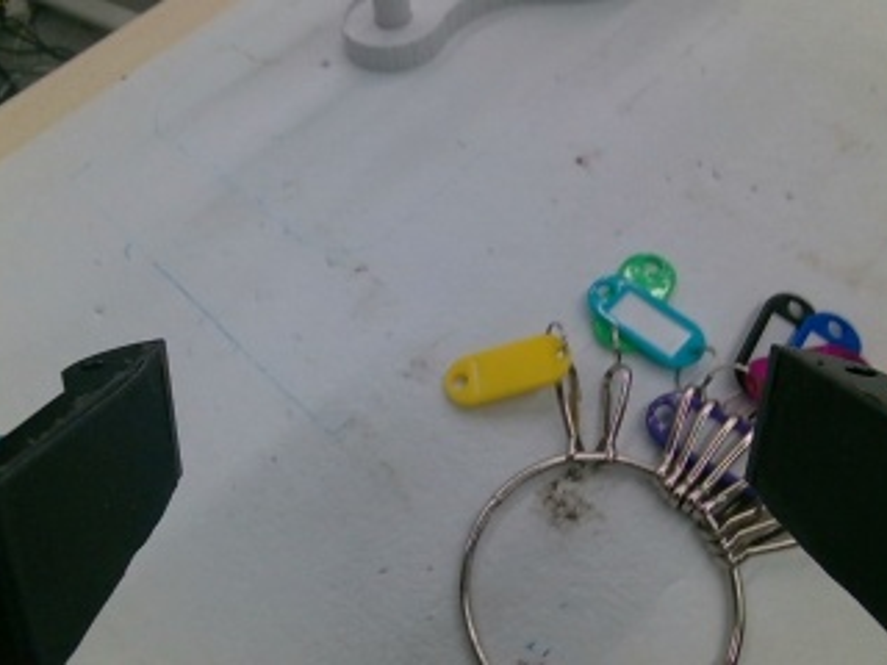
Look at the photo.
Q: If the wrist camera rolled 180 degrees about its lens axis, on which side of the yellow tag seen at (508, 369) would the blue tag seen at (647, 322) appear, right or left?
A. right
B. left
A: B
Q: Which has fewer pixel columns between it and the image's right edge: the yellow tag seen at (508, 369) or the blue tag seen at (647, 322)?
A. the yellow tag
B. the blue tag
A: B
